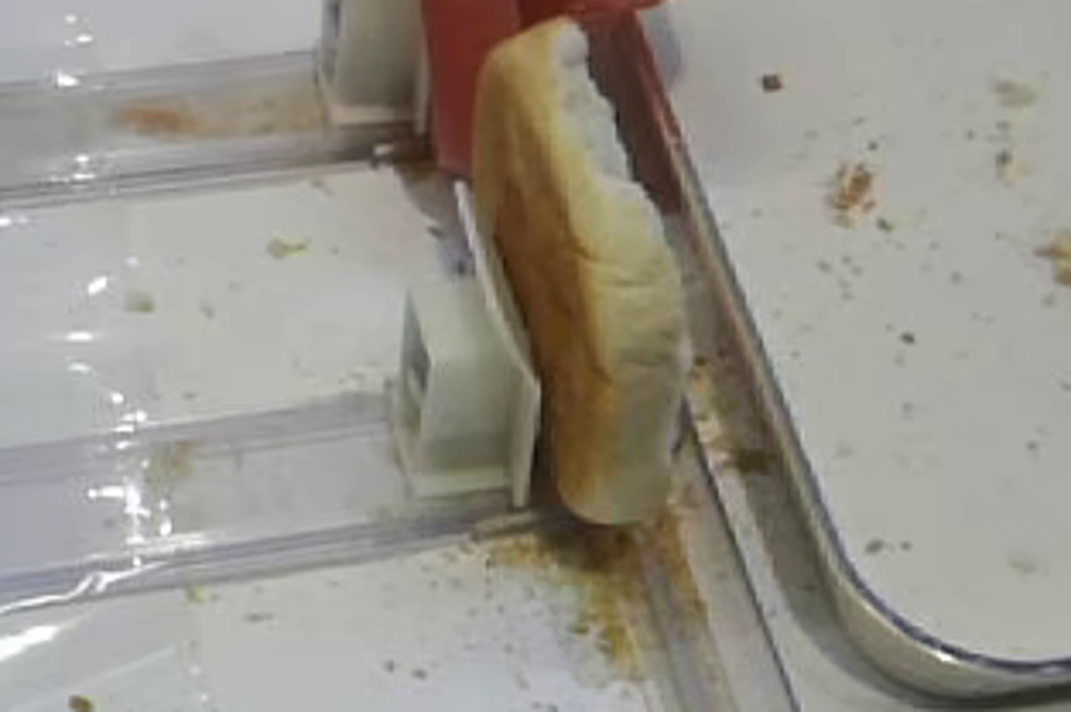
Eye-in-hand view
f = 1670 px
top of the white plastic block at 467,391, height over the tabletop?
47 mm
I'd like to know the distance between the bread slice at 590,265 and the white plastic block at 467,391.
43 mm
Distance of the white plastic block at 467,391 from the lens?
298 mm
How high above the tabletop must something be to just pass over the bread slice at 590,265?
84 mm
